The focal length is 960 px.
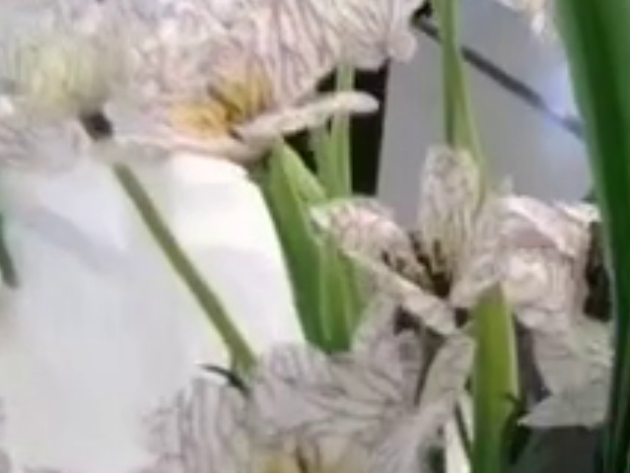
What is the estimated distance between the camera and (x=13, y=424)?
1.560 feet

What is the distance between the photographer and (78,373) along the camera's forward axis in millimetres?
507

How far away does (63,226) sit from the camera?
2.022 feet

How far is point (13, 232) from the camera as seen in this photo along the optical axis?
61.0 centimetres

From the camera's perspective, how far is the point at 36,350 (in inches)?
20.51

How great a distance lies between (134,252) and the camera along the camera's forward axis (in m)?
0.597
